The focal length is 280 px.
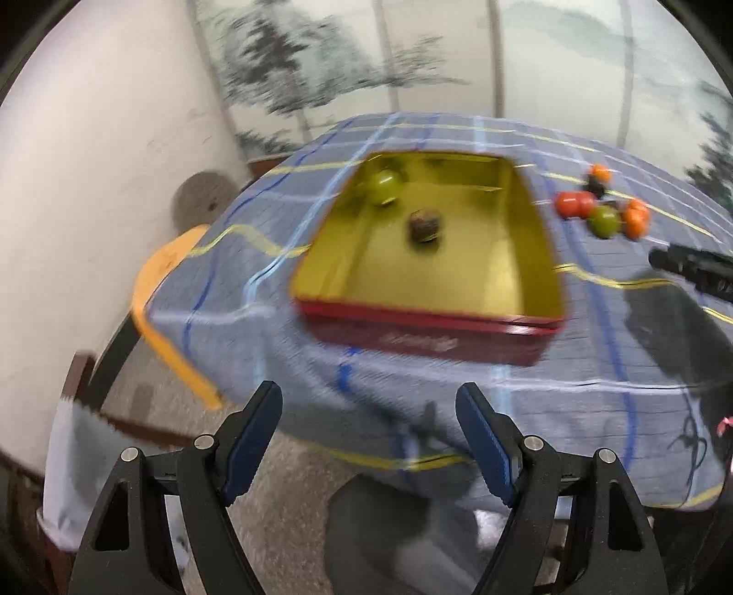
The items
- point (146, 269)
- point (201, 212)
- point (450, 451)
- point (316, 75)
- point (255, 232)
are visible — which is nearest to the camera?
point (450, 451)

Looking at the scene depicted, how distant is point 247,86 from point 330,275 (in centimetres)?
156.0

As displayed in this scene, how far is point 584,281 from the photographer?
193mm

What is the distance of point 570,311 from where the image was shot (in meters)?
0.180

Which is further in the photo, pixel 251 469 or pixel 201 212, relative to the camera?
pixel 201 212

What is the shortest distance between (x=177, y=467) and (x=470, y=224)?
294 millimetres

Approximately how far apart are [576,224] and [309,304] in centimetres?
29.7

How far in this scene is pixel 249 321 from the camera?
8.07 inches

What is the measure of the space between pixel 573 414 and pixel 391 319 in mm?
136

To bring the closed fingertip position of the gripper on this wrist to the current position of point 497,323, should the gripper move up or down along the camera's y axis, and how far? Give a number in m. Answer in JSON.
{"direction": "up", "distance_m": 0.027}

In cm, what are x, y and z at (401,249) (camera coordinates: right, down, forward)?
(3.2, -5.6, 25.6)

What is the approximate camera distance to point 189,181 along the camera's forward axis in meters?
1.185

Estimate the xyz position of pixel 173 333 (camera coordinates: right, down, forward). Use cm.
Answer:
(-20.8, 2.6, 24.9)

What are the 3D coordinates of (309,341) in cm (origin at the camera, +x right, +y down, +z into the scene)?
(-4.3, 2.4, 20.7)

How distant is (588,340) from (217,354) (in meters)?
0.303

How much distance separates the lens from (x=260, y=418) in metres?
0.087

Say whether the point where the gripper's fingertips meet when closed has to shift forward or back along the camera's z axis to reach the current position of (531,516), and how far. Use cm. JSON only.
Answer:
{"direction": "back", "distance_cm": 8.8}

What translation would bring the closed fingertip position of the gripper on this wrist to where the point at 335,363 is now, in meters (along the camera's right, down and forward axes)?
(-0.022, 0.003, 0.060)

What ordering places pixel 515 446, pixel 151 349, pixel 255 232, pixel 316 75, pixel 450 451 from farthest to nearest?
pixel 151 349 → pixel 316 75 → pixel 255 232 → pixel 450 451 → pixel 515 446

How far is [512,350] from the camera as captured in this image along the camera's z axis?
0.506 feet

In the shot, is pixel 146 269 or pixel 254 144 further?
pixel 254 144

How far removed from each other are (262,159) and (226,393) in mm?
1705

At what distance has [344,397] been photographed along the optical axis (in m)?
0.170

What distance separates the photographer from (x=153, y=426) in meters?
0.819

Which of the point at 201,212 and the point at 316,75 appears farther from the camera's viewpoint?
the point at 201,212

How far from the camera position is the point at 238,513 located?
611 millimetres

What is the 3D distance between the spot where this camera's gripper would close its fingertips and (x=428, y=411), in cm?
5.5
